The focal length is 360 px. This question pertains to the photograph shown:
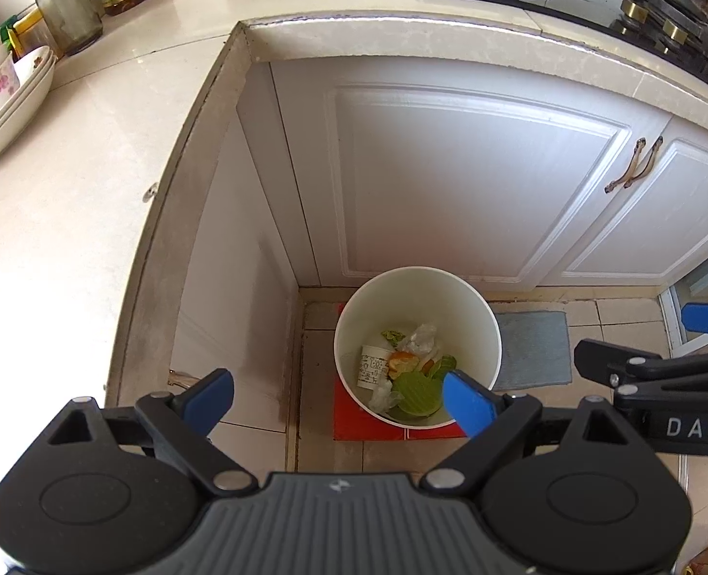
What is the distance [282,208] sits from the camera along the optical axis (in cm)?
65.0

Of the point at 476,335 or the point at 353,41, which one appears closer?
the point at 353,41

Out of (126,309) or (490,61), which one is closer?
(126,309)

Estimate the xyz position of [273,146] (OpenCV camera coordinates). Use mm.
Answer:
(-119, -211, 504)

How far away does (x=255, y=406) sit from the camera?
22.45 inches

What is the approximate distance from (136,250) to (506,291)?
3.165 ft

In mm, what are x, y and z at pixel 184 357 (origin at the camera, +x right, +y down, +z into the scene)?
(-168, 70, 328)

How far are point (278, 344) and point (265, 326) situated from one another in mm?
103

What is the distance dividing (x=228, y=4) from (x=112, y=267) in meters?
0.332

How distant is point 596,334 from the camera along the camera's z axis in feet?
3.236

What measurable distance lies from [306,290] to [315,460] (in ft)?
1.486

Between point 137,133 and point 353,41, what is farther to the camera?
point 353,41

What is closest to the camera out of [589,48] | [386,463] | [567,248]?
[589,48]

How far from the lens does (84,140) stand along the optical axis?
0.665 ft

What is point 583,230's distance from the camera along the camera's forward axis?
655 mm

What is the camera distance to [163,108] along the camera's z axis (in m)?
0.208

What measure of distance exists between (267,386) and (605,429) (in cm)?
63.8

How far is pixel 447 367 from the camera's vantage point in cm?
71.6

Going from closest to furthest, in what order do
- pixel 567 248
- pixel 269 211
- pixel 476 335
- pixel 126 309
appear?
pixel 126 309
pixel 476 335
pixel 269 211
pixel 567 248

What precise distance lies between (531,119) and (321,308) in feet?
2.433

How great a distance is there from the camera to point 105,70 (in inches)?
9.88

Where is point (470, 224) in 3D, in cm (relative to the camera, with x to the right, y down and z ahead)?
(22.8, -12.1, 67.2)

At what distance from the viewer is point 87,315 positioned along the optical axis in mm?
145
